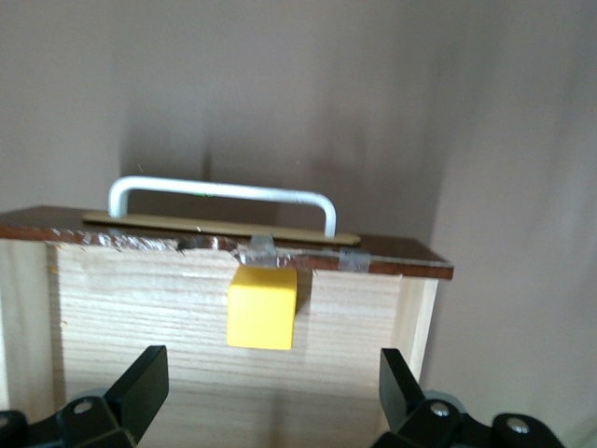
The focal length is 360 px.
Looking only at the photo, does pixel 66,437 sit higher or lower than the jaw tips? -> Pixel 66,437 is lower in the photo.
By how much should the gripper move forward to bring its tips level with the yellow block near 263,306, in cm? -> About 9.7 cm.
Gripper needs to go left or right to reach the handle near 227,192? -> I'm going with left.
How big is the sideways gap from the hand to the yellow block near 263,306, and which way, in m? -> Roughly 0.015 m left for the yellow block near 263,306.
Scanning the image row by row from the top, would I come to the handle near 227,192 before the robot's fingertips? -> Yes.
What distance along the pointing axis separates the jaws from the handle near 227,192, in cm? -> Close to 10.7 cm.
